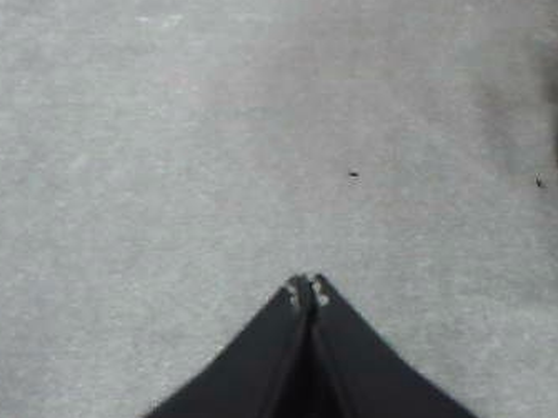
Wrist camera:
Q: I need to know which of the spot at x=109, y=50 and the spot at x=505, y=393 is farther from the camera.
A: the spot at x=109, y=50
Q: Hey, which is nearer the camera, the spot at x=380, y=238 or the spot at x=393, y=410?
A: the spot at x=393, y=410
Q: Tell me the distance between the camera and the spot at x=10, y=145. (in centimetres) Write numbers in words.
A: thirty-three centimetres
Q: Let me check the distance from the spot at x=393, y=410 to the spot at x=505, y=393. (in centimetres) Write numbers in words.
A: sixteen centimetres
